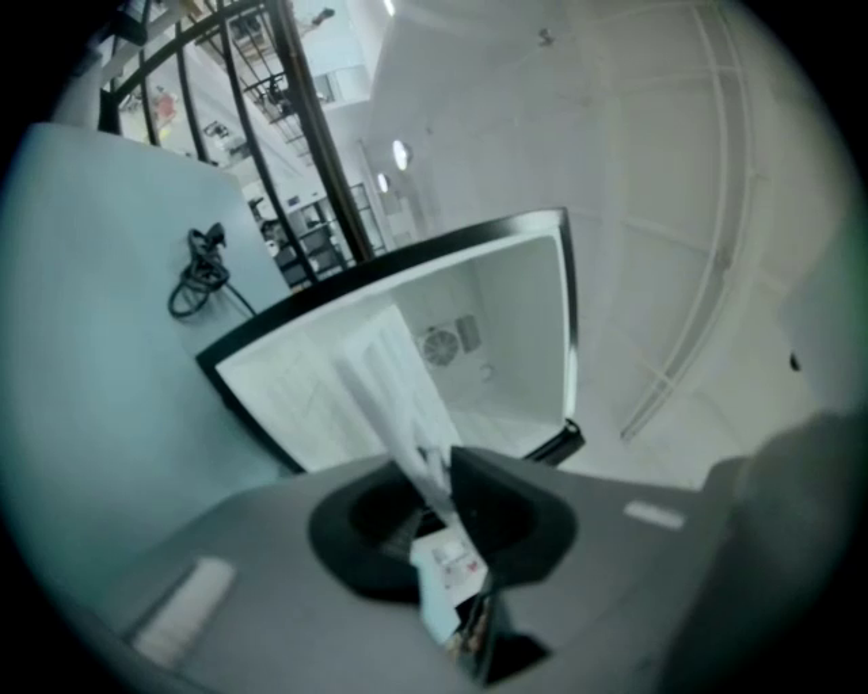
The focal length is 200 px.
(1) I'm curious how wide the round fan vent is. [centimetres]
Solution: 8.0 cm
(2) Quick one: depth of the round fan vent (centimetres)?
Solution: 43.6 cm
